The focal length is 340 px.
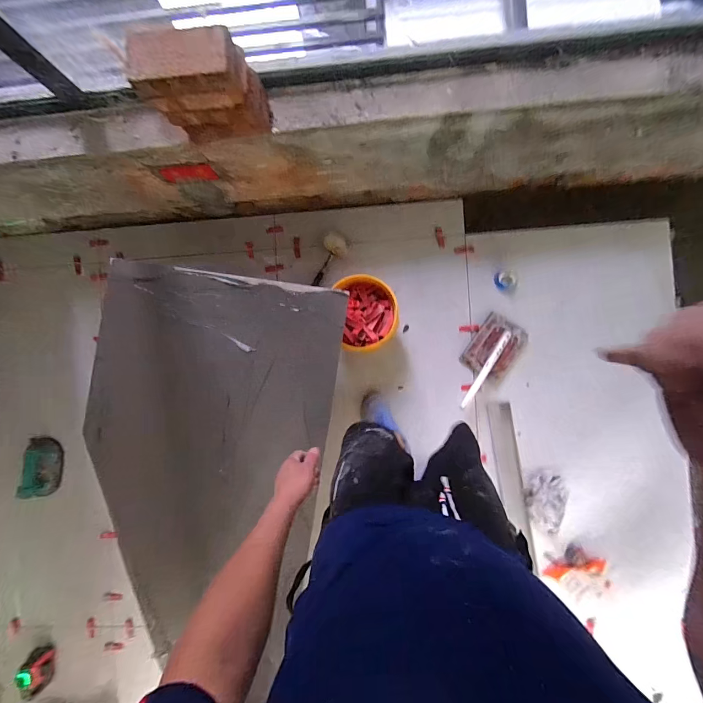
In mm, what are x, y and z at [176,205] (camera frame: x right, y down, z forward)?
(-636, -530, 1254)

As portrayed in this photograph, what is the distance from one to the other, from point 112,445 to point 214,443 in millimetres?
299

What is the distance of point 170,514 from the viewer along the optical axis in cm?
100.6

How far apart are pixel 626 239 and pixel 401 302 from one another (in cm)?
85.4

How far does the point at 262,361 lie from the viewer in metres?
1.02

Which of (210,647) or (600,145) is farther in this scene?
(600,145)

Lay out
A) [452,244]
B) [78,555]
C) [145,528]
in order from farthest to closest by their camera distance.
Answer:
[78,555] > [452,244] > [145,528]

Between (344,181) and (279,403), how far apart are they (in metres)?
0.78

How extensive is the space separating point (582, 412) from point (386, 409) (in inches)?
28.34

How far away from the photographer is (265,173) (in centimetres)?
108.4

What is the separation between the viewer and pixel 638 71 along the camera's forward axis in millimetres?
833

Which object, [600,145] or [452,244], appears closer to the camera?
[600,145]

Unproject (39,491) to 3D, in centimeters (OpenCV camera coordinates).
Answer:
(-123.3, 55.2, 136.2)

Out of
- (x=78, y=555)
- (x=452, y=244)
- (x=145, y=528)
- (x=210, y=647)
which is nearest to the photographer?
(x=210, y=647)

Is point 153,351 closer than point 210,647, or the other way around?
point 210,647

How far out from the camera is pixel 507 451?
4.242 ft

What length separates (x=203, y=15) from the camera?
0.70 meters

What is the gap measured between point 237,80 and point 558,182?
1.06m

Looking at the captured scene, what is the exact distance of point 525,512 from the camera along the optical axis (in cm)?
127.7

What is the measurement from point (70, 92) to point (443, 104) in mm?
939

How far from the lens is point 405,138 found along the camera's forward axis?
0.95 meters

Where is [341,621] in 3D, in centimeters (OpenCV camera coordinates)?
(-1.0, 27.4, 35.0)

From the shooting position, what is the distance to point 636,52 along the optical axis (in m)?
0.82
